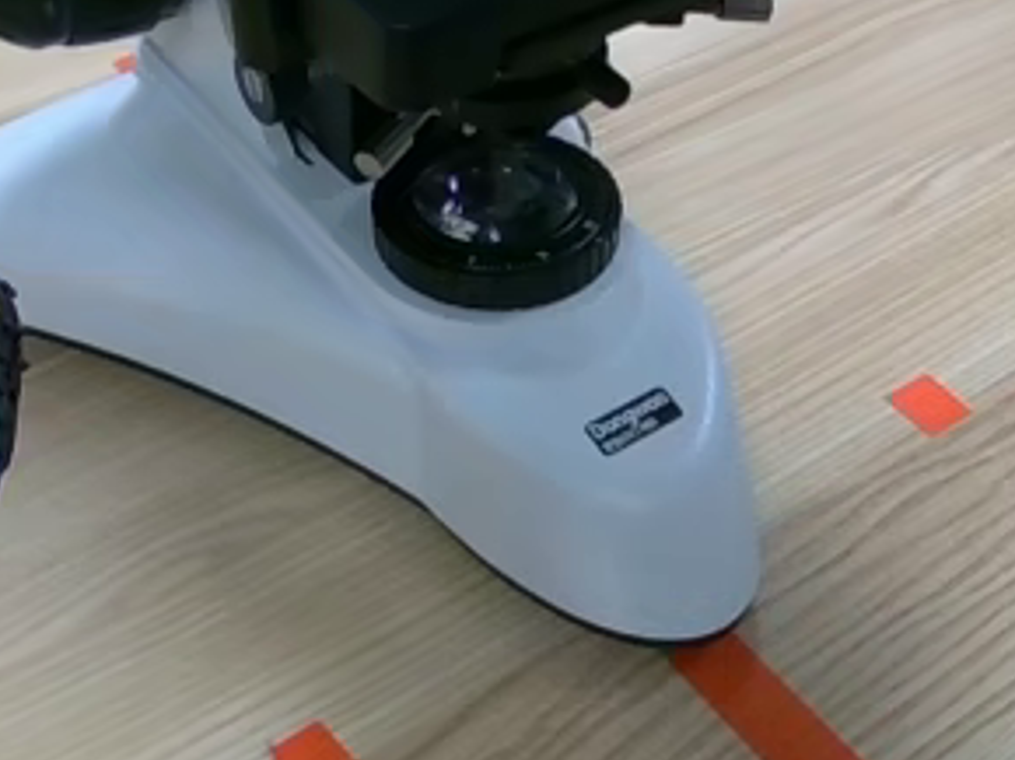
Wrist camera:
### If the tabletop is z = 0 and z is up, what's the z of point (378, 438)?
~36 millimeters

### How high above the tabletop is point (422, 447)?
~41 millimeters

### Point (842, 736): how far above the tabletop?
~0 millimeters

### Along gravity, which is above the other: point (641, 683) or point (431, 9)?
point (431, 9)

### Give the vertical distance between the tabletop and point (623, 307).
~67 millimeters

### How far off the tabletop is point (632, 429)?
~55 millimeters

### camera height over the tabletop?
~300 millimeters

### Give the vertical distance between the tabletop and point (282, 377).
~39 millimeters

